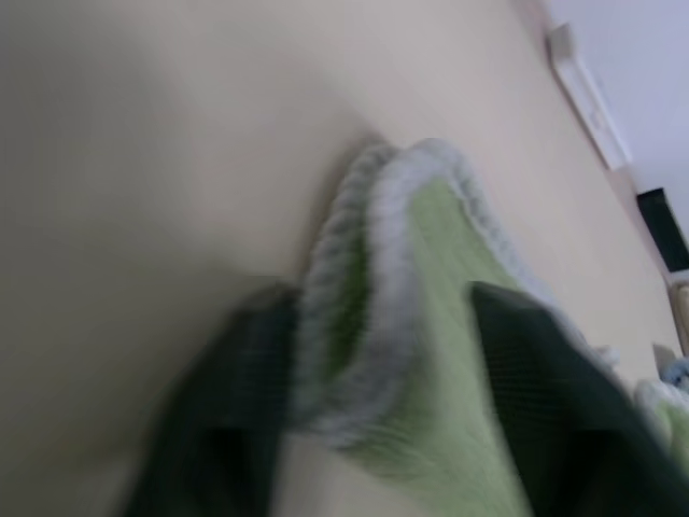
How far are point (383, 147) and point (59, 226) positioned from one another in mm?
96

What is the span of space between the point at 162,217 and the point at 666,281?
0.81m

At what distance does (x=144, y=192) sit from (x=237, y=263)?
23 millimetres

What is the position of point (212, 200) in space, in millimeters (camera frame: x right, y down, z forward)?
(-29, -13, 93)

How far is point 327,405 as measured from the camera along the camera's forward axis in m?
0.09

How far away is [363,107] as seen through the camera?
145 mm

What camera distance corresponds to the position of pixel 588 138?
513 mm

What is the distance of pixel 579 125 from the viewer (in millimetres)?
493

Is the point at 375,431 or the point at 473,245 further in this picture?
the point at 473,245

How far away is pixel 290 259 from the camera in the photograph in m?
0.10

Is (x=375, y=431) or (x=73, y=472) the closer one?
(x=73, y=472)

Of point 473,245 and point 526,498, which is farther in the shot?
point 473,245

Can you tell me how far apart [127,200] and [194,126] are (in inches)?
0.96

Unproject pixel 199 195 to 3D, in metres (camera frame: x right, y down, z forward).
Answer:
(-0.031, -0.014, 0.091)

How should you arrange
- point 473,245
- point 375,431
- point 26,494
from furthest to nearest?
point 473,245
point 375,431
point 26,494

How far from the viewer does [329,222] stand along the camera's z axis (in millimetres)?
113

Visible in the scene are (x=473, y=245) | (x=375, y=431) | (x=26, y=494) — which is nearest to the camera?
(x=26, y=494)

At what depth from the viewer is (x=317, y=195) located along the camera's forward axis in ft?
0.37

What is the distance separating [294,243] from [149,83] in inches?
1.83

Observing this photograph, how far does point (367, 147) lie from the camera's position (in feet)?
0.45

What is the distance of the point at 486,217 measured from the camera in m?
0.18

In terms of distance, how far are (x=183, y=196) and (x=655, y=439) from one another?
0.306ft

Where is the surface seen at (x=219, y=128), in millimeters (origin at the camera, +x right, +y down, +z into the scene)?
(-29, -31, 99)
